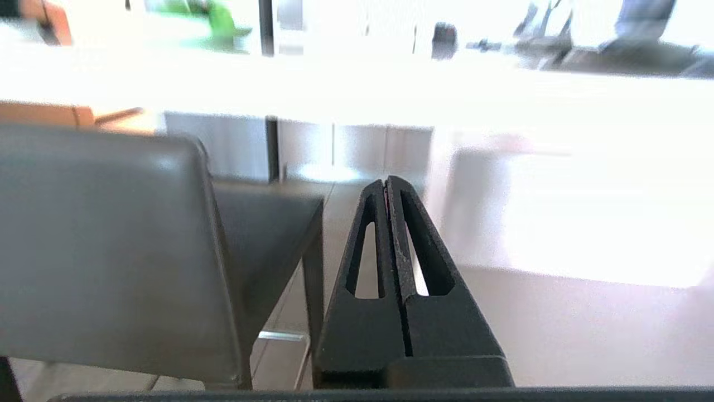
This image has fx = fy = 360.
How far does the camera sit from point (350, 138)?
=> approximately 216 cm
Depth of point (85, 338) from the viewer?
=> approximately 35 cm
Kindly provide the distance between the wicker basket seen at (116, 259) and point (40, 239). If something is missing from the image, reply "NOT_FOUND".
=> NOT_FOUND
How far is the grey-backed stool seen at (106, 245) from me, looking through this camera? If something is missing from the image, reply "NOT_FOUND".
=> approximately 30 cm
